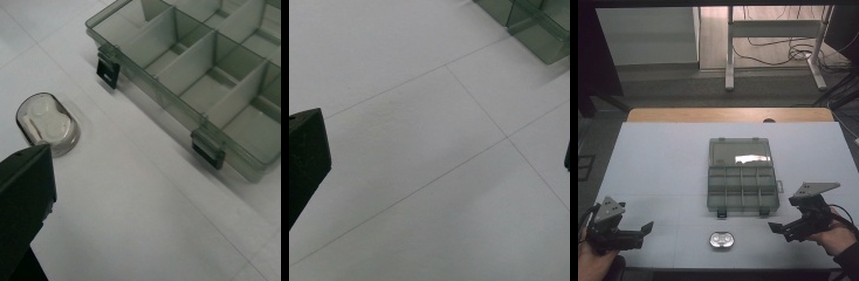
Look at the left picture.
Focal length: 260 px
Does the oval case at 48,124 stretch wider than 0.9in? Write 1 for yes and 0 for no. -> 1
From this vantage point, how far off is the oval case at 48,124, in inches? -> About 8.4in.
